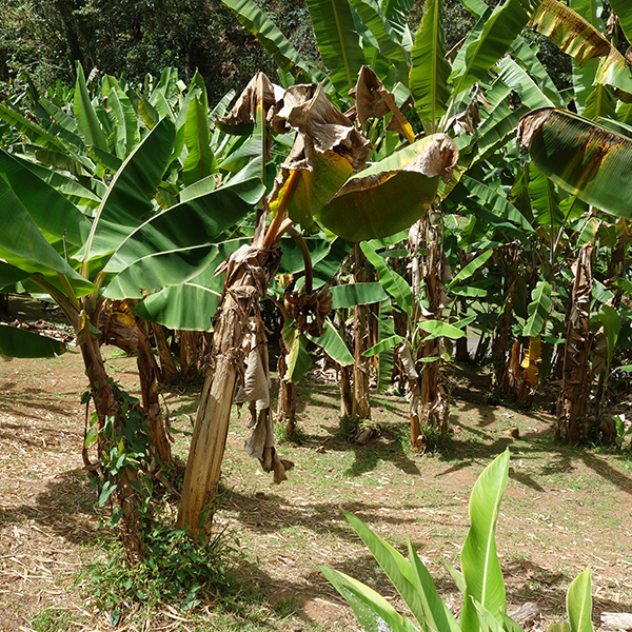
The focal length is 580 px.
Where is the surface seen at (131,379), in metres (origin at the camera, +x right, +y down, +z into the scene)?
(-2.54, 0.88, 7.94)

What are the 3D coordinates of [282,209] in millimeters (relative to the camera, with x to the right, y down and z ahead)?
(-186, -599, 3234)

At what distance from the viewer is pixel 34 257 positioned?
2457 mm

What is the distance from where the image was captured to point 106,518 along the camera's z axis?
394 cm

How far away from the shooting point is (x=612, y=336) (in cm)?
662

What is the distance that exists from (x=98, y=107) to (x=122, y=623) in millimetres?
6006

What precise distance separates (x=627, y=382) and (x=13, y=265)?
8139 millimetres

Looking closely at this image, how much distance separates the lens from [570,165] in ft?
10.3

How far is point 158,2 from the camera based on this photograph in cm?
2017

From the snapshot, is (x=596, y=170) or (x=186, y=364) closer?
(x=596, y=170)

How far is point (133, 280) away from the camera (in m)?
2.91

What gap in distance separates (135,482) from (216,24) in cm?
2088

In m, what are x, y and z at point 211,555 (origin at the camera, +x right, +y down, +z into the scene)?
(-0.62, 1.41, 3.40)

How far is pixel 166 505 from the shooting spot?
4.44 meters

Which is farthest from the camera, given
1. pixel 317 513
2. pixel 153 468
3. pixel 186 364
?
pixel 186 364

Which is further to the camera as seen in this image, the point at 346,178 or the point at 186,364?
the point at 186,364

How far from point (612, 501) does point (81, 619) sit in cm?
489

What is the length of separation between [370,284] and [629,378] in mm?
4958

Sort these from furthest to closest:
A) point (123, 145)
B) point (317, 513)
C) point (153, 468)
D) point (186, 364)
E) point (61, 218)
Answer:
point (186, 364), point (123, 145), point (317, 513), point (153, 468), point (61, 218)

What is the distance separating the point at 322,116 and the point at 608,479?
16.9 feet

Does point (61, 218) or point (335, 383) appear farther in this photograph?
point (335, 383)

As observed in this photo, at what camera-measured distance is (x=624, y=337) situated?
738 centimetres

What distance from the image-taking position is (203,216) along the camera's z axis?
3242mm
